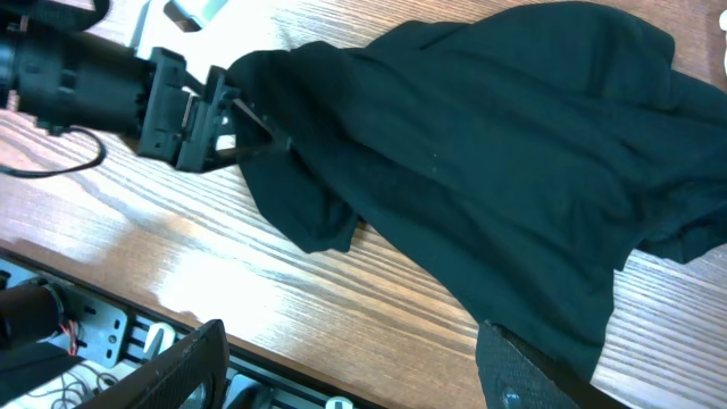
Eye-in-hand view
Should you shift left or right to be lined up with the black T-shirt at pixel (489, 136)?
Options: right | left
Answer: right
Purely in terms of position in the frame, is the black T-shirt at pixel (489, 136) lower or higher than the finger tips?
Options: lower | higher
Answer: higher
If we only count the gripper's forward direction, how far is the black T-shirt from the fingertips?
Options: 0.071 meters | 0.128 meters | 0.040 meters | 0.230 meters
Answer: 0.230 meters
